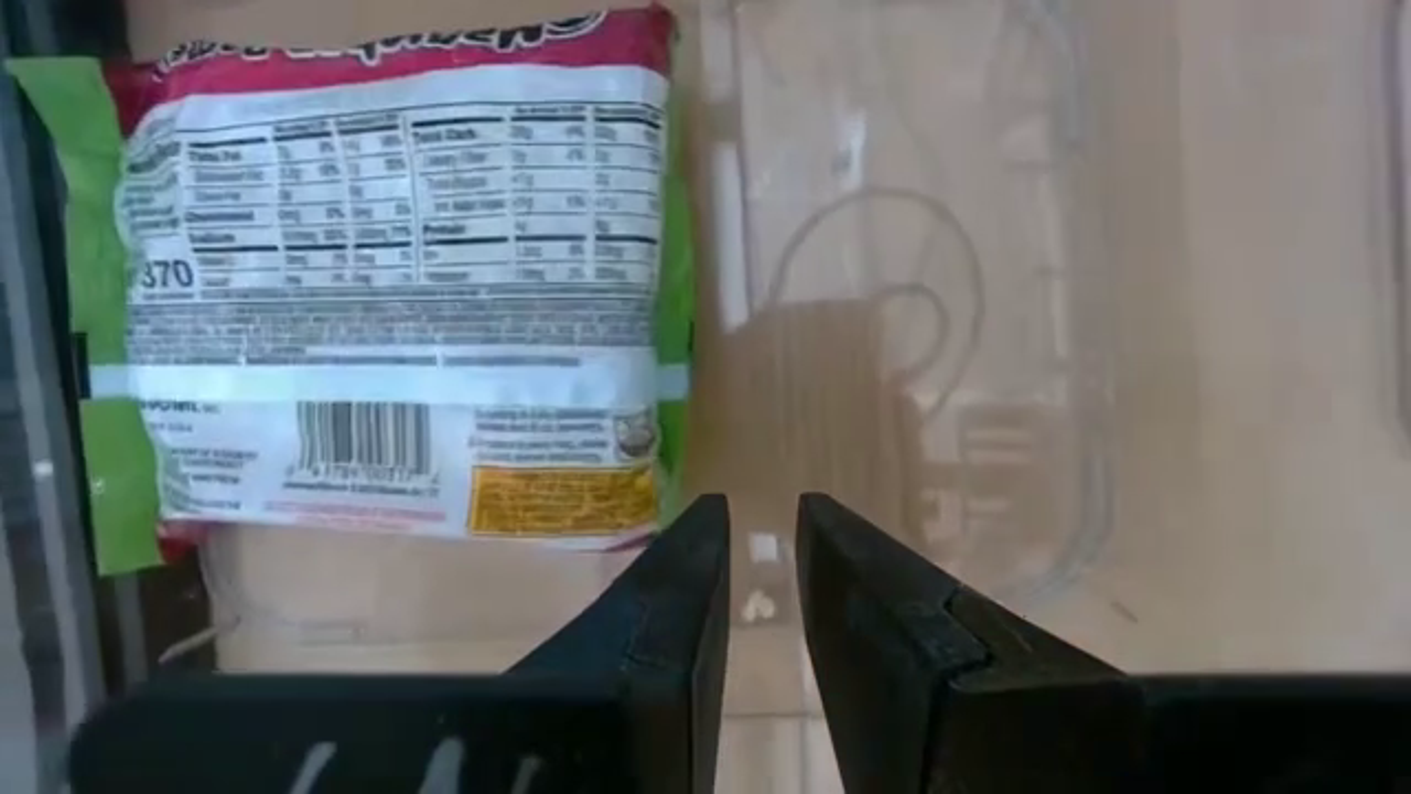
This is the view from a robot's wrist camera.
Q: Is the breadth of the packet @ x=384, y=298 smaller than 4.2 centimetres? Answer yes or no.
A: no
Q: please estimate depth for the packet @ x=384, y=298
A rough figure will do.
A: 0.14 metres
